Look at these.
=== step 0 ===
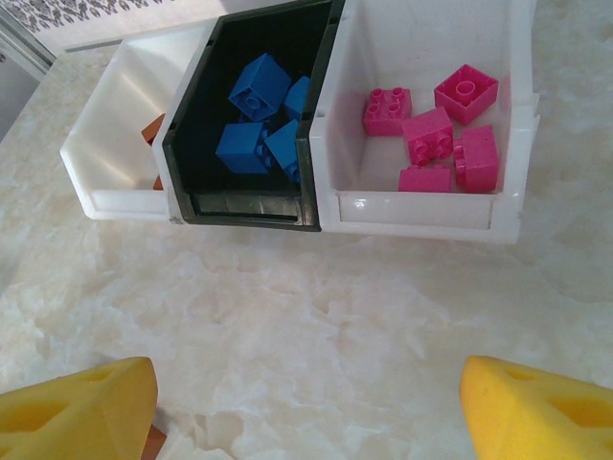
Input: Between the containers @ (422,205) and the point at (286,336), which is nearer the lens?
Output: the containers @ (422,205)
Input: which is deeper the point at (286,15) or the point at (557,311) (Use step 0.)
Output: the point at (286,15)
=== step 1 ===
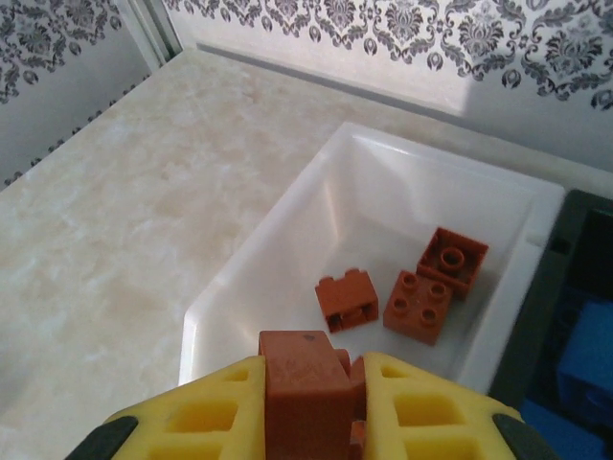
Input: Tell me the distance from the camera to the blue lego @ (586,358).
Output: 6.0 inches
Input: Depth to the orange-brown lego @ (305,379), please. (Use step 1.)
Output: 3.1 inches
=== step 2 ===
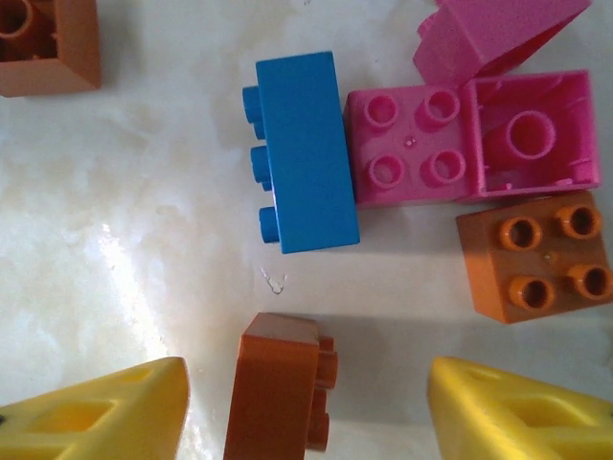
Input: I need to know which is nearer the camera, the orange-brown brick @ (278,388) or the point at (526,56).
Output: the orange-brown brick @ (278,388)
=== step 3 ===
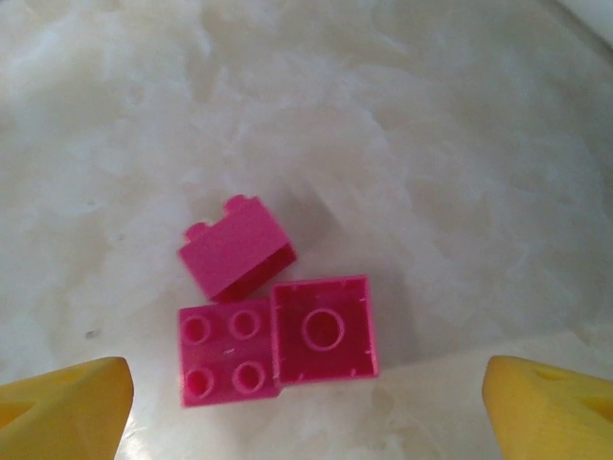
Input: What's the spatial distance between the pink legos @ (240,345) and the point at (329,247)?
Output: 2.0 inches
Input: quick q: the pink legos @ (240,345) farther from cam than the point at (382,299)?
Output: no
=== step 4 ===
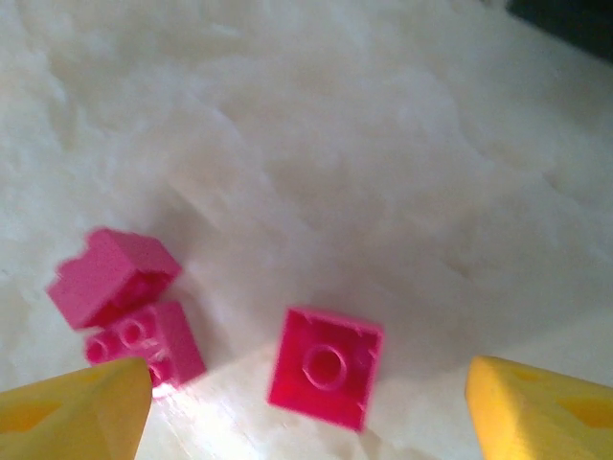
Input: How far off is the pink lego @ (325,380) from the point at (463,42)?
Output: 5.3 inches
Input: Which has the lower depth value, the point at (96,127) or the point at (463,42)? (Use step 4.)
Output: the point at (463,42)
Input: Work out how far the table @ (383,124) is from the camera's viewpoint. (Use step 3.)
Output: 6.2 inches
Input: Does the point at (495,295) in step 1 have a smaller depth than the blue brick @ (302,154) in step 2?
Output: no
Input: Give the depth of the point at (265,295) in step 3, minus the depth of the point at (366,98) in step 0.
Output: -6.4 inches
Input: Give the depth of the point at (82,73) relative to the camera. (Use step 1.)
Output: 17.6 inches
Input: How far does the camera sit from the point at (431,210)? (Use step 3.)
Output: 5.9 inches
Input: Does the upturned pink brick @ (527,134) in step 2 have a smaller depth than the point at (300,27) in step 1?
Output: yes
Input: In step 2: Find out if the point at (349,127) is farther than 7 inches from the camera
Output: no
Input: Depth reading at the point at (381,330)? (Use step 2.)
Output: 4.7 inches
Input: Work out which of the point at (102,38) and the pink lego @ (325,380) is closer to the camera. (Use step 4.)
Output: the pink lego @ (325,380)
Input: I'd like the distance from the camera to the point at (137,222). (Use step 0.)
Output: 14.7 inches
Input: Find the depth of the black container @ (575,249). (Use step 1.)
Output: 6.2 inches
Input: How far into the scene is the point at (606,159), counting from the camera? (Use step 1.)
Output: 10.8 inches
